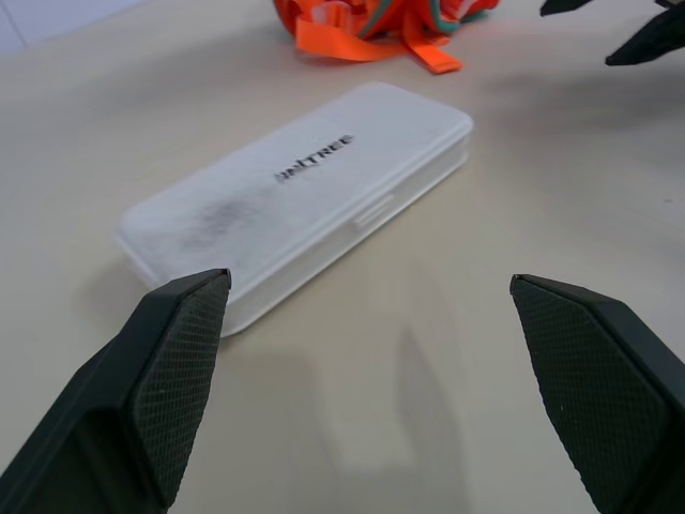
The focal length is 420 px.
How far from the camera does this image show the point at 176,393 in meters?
0.07

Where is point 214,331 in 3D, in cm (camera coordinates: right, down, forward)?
(-2.8, 1.6, 9.1)

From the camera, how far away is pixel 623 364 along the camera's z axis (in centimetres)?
6.4

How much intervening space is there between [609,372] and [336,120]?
0.20m

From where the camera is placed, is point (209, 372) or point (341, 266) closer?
point (209, 372)

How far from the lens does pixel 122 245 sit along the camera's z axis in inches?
7.03

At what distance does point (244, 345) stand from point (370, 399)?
55 millimetres

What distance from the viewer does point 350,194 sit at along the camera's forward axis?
0.19 meters

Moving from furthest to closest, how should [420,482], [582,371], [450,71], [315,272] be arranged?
[450,71] > [315,272] > [420,482] > [582,371]

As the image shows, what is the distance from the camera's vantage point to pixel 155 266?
167 millimetres

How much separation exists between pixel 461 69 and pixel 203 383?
0.34m

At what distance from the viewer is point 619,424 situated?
6.5cm

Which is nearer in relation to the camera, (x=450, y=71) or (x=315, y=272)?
(x=315, y=272)

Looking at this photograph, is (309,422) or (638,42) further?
(638,42)

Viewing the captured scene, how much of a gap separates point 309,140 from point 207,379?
16.2 centimetres

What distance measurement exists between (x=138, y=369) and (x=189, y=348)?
15 millimetres

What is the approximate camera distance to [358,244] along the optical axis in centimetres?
20.4

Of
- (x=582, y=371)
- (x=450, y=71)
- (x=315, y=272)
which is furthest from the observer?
(x=450, y=71)

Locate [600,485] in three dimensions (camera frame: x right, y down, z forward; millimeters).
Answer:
(43, 37, 69)

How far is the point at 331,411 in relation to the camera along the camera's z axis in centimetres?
15.0

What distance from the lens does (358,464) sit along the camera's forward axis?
13.6 cm

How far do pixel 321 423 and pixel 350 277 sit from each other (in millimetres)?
66

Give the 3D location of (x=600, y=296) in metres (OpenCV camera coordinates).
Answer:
(0.049, 0.007, 0.079)
